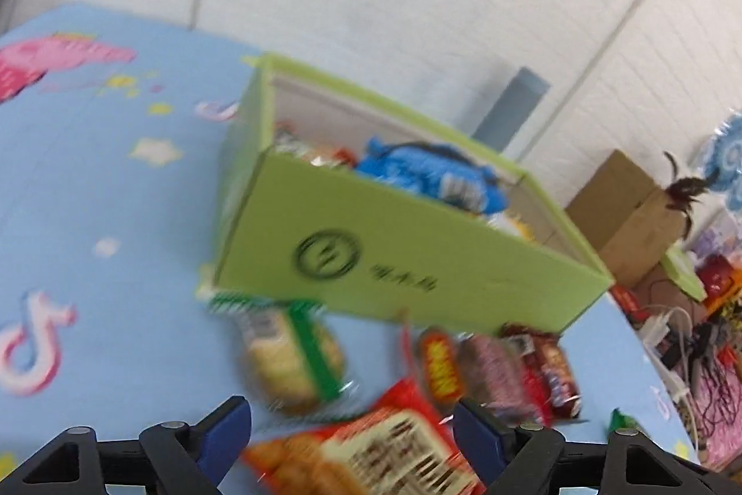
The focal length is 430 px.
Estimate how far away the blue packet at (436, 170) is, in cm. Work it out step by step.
Actual size ≈ 9.8 cm
Opposite edges: (366, 146), (504, 195)
Size in the image = √((504 − 366)² + (195 − 146)²) = 146 px
Depth = focal length × actual size / size in the image = 430 × 9.8 / 146 = 28.9 cm
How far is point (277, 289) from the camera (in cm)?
23.7
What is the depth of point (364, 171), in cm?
26.3
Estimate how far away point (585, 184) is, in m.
0.898
